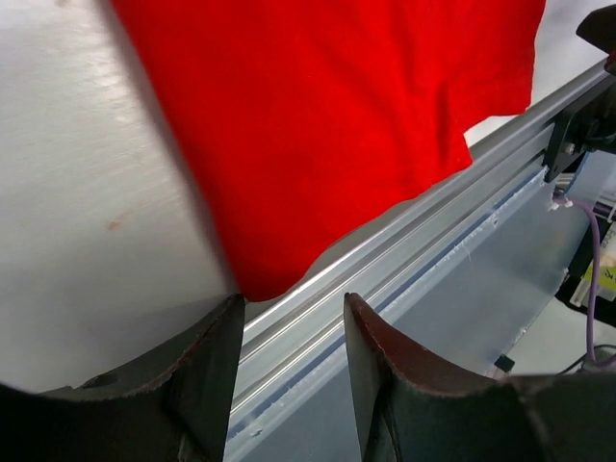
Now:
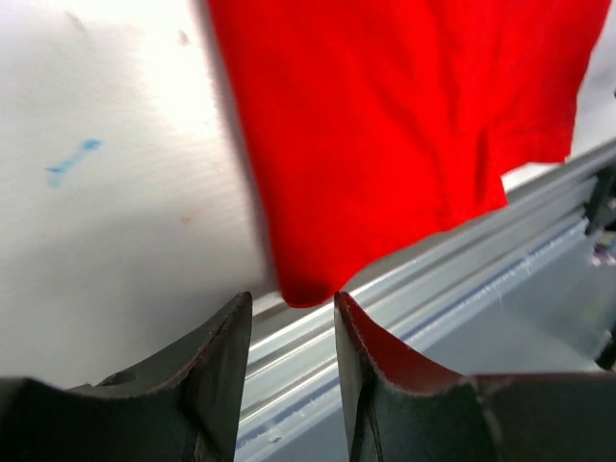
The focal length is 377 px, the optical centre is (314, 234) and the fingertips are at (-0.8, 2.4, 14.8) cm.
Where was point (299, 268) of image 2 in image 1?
[255, 260]
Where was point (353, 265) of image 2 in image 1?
[315, 248]
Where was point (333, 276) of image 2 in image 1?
[294, 263]
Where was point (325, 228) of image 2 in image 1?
[279, 213]
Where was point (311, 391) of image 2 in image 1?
[288, 379]
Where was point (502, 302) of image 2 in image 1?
[471, 259]
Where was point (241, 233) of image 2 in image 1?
[181, 230]
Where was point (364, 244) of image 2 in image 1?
[325, 225]
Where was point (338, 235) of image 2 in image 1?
[295, 219]
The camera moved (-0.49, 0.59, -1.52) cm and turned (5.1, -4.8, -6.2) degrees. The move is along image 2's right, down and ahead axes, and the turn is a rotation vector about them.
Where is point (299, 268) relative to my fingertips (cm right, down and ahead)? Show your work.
Match in image 1: (255, 260)
Lens distortion: small
Corrected for the turn = (255, 260) rotated by (-5.1, 4.8, 6.2) degrees = (282, 289)
Disparity in y = 289 − 268 = 21 px
Pixels from centre = 289 − 234 = 55 px
Depth = (focal length × move down − pixels from centre × move ahead) / disparity = (377 × 0.59 − 55 × (-1.52)) / 21 = (222.43 − (-83.6)) / 21 = 306.03 / 21 = 14.6 cm
Right of the camera = (x − centre x) × depth / focal length = (299 − 314) × 14.6 / 377 = -0.6 cm
Down from the camera = (y − centre y) × depth / focal length = (268 − 234) × 14.6 / 377 = 1.3 cm
Offset = (right, down, depth) − fingertips = (-0.6, 1.3, 14.6) − (-0.8, 2.4, 14.8) = (0.2, -1.1, -0.2) cm
If I closed now, would that point be between the fingertips? maybe
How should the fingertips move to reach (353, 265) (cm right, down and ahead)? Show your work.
Match in image 1: (315, 248)
Lens distortion: small
Corrected for the turn = (315, 248) rotated by (-5.1, 4.8, 6.2) degrees = (343, 284)
Disparity in y = 284 − 265 = 19 px
Pixels from centre = 284 − 234 = 50 px
Depth = (focal length × move down − pixels from centre × move ahead) / disparity = (377 × 0.59 − 50 × (-1.52)) / 19 = (222.43 − (-76)) / 19 = 298.43 / 19 = 15.7 cm
Right of the camera = (x − centre x) × depth / focal length = (353 − 314) × 15.7 / 377 = 1.6 cm
Down from the camera = (y − centre y) × depth / focal length = (265 − 234) × 15.7 / 377 = 1.3 cm
Offset = (right, down, depth) − fingertips = (1.6, 1.3, 15.7) − (-0.8, 2.4, 14.8) = (2.4, -1.1, 0.9) cm
If I closed now, would that point be between the fingertips? maybe
